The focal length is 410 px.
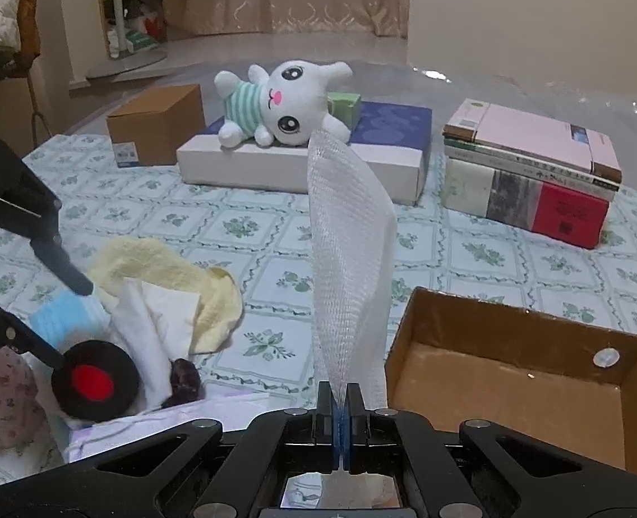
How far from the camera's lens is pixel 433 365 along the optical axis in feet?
1.084

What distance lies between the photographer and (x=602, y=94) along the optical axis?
3.390 feet

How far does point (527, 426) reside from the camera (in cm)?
27.7

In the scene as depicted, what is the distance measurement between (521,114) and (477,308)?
0.387 m

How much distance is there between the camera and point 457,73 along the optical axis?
44.32 inches

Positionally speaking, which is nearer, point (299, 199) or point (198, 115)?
point (299, 199)

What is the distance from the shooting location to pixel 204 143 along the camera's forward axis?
0.590 metres

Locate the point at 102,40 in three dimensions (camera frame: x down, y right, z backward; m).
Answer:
(-1.061, -1.033, -1.617)

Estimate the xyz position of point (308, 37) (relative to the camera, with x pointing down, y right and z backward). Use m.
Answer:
(-1.015, -0.056, -1.738)

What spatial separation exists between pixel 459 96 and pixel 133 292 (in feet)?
2.856

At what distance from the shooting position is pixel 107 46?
165.9 cm

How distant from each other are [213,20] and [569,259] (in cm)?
216.1

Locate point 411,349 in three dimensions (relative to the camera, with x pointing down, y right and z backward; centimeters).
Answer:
(7.5, 7.7, -33.9)

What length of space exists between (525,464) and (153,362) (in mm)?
269

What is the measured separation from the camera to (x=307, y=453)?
0.088m

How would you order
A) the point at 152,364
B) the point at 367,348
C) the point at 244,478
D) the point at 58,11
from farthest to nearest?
the point at 58,11
the point at 152,364
the point at 367,348
the point at 244,478

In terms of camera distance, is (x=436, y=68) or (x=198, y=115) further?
(x=436, y=68)

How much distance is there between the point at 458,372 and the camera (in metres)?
0.324

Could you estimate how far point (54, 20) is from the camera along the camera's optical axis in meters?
1.313

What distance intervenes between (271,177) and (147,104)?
0.297 meters

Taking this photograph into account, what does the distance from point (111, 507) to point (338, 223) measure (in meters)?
0.107

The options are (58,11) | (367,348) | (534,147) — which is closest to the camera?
(367,348)

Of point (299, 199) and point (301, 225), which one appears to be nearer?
point (301, 225)
